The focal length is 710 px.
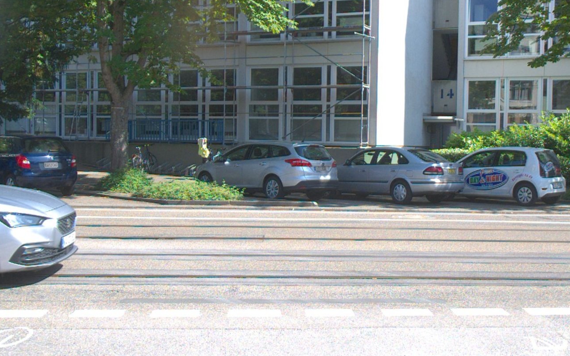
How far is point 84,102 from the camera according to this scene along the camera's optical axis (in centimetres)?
3388

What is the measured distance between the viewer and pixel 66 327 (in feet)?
20.1

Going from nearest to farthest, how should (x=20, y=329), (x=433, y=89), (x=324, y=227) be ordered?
(x=20, y=329)
(x=324, y=227)
(x=433, y=89)

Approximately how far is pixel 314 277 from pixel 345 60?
758 inches

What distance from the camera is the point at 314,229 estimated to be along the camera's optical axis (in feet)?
40.2

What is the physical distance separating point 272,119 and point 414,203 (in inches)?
420

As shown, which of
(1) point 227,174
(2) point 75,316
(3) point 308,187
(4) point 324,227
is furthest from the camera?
(1) point 227,174

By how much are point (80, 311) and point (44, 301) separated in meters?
0.56

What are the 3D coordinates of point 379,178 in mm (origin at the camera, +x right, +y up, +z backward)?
(2457, -4, -18542)

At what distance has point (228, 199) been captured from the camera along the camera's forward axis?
16892 mm

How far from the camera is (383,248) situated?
10.2m

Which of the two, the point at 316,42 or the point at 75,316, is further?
the point at 316,42

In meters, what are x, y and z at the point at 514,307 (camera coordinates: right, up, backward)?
(2.22, -1.19, -6.81)

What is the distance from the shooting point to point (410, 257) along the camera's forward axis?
9.39 meters

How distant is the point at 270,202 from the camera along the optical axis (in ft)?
54.8

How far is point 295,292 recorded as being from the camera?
7401 mm

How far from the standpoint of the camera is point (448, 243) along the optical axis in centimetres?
1069

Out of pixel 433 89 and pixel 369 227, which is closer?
pixel 369 227

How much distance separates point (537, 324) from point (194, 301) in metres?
3.23

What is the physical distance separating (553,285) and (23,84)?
21.3 meters

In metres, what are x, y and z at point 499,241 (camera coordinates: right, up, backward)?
(3.37, -0.95, -11.08)

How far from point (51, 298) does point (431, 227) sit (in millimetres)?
7433

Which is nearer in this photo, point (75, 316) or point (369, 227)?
point (75, 316)
